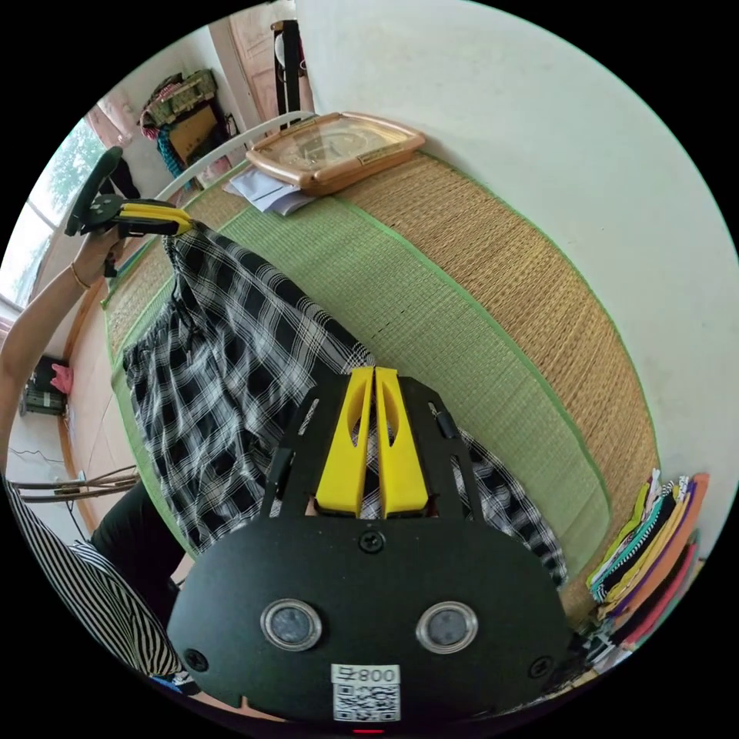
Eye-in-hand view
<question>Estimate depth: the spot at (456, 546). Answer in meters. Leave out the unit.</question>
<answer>0.042</answer>
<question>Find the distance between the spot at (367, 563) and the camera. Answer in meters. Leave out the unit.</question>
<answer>0.040</answer>
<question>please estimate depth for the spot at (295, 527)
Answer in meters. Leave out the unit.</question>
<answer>0.046</answer>
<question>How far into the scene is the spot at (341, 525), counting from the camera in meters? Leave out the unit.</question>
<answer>0.047</answer>
